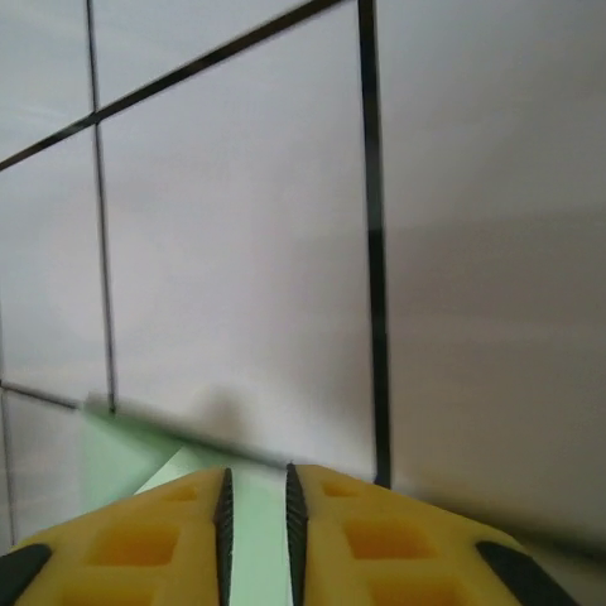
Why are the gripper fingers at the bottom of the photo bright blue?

The gripper fingers are not blue; they are yellow with dark inner edges.

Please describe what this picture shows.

The picture shows a pair of yellow gripper fingers with dark inner edges in front of pale, tiled surfaces with dark lines between the tiles, with flat, light green material partly visible behind the fingers.

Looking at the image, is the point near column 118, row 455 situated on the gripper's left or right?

Left.

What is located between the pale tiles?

Dark lines run between the pale tiles.

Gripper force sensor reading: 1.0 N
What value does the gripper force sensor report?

The gripper force sensor reports 1.0 N.

